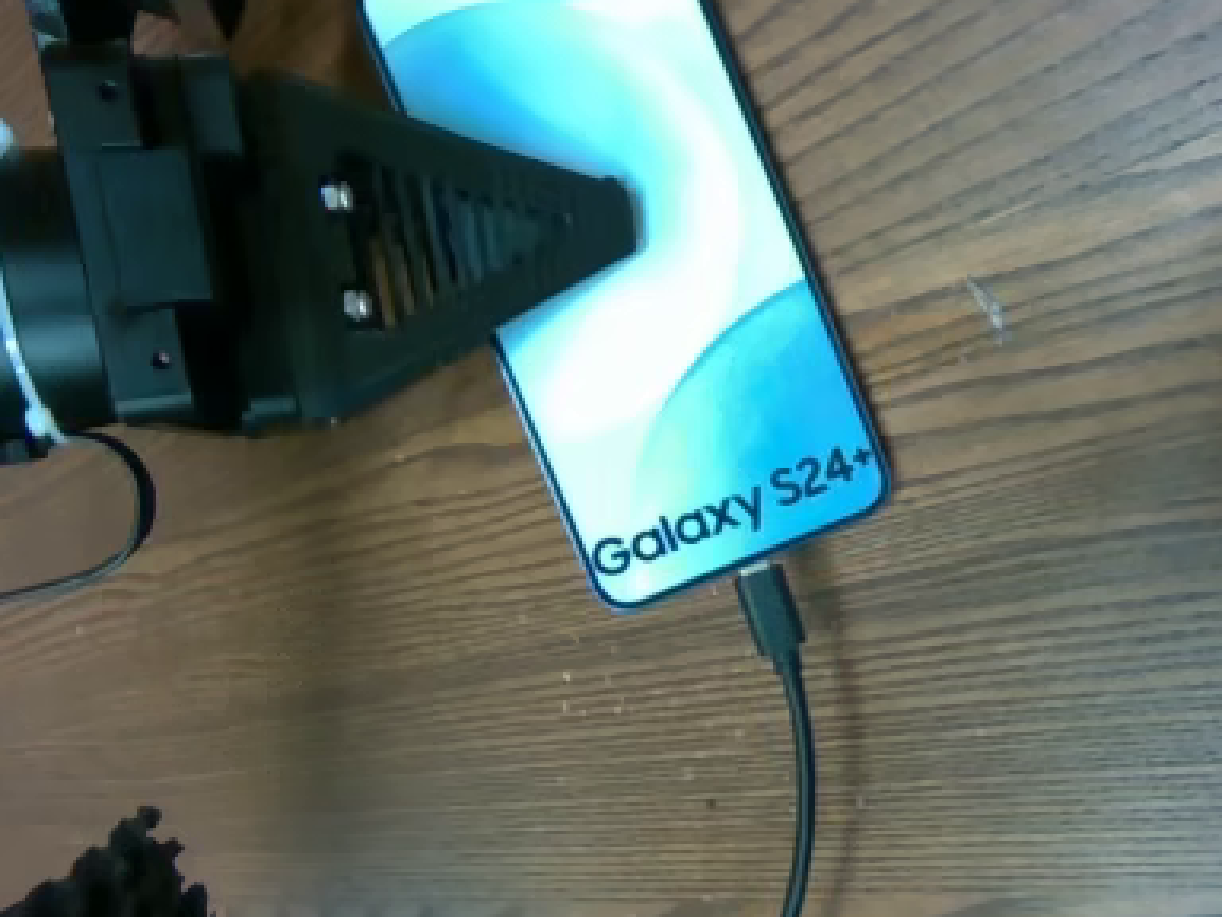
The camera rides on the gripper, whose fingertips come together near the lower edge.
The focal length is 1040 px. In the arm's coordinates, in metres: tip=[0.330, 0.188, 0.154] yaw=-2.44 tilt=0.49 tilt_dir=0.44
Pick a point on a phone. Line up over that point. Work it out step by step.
Phone: at (679, 367)
Where the gripper would land: (1063, 488)
Offset right in the picture ≈ -0.094 m
Offset up in the picture ≈ 0.020 m
Picture right, in the arm's axes = (cos(yaw), sin(yaw)) = (cos(-2.44), sin(-2.44)) = (-0.764, -0.645)
Picture up, in the arm's axes = (-sin(yaw), cos(yaw)) = (0.645, -0.764)
Move = offset right · picture right + offset up · picture up = -0.094 · (-0.764, -0.645) + 0.020 · (0.645, -0.764) = (0.085, 0.045) m
New position = tip + move = (0.330, 0.188) + (0.085, 0.045) = (0.415, 0.233) m
Length of the move = √(0.085² + 0.045²) = 0.096 m
Lined up before moving (within 0.02 m)? 0.096 ≥ 0.02, so no
